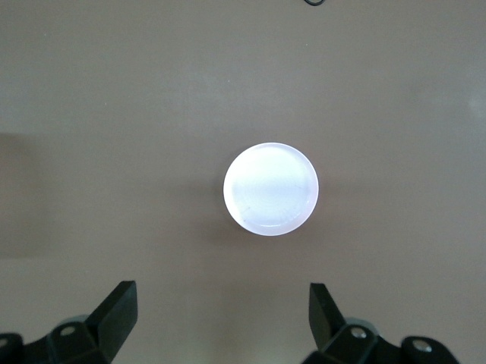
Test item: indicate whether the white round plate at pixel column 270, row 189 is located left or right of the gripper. Right.
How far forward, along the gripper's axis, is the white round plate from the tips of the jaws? 42.7 cm.
